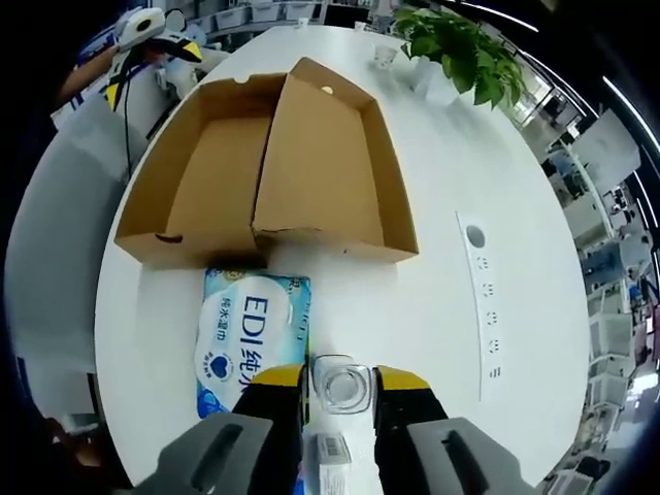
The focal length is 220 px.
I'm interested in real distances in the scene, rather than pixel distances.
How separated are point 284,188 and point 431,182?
0.253m

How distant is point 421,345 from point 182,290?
0.285m

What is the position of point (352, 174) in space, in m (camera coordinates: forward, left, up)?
(0.250, -0.014, 0.110)

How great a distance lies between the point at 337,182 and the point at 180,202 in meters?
0.213

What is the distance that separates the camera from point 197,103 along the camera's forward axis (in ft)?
0.719

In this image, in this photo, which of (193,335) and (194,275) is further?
(194,275)

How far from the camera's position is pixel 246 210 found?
9.53 inches

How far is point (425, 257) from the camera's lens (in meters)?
0.267

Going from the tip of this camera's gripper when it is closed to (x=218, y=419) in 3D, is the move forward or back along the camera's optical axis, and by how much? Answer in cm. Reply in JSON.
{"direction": "back", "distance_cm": 8.1}

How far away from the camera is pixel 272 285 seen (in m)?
0.165

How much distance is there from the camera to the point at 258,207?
150 mm

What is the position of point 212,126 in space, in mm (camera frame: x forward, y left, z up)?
(278, 225, 245)

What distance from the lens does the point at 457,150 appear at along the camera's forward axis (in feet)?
1.214

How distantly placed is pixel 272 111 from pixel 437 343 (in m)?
0.437

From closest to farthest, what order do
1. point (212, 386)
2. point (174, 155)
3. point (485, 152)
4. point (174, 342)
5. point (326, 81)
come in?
1. point (212, 386)
2. point (174, 342)
3. point (174, 155)
4. point (326, 81)
5. point (485, 152)

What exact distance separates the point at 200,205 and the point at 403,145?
338 millimetres

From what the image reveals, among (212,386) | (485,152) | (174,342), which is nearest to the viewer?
(212,386)

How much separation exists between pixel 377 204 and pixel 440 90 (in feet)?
1.501

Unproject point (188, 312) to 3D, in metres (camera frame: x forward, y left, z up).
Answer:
(0.195, 0.169, -0.054)

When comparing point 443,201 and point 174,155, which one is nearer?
point 174,155

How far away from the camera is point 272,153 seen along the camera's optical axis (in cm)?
17.2

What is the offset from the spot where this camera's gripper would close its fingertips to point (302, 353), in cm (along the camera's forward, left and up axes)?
(4.1, 4.3, -1.8)

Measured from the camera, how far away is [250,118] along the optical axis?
29.6cm

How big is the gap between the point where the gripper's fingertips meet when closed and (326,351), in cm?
9.4

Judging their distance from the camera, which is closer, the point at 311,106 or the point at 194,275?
the point at 194,275

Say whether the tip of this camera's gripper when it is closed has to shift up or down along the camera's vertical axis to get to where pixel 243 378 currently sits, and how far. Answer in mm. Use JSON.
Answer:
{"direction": "down", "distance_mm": 27}

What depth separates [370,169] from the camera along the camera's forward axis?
0.282 m
